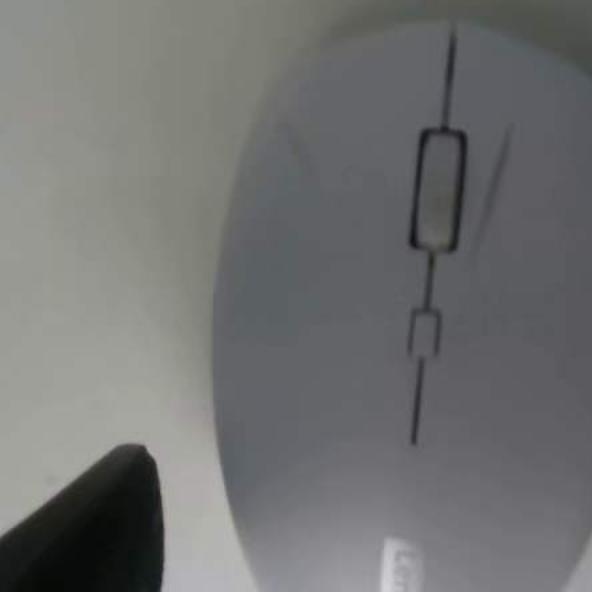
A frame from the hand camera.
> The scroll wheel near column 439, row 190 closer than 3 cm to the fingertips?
no
